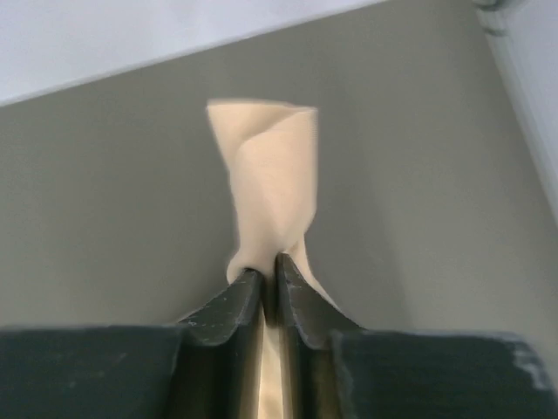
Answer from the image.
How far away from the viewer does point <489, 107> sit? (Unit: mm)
Its depth is about 328 millimetres.
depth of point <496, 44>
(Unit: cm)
The camera is 33.3 centimetres from point <496, 44>.
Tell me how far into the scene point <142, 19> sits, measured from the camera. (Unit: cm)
Around 26.7 centimetres.
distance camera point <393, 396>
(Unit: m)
I'd say 0.030 metres.
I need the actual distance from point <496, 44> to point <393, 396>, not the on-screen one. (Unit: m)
It's about 0.409 metres.
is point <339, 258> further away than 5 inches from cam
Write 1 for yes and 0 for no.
1
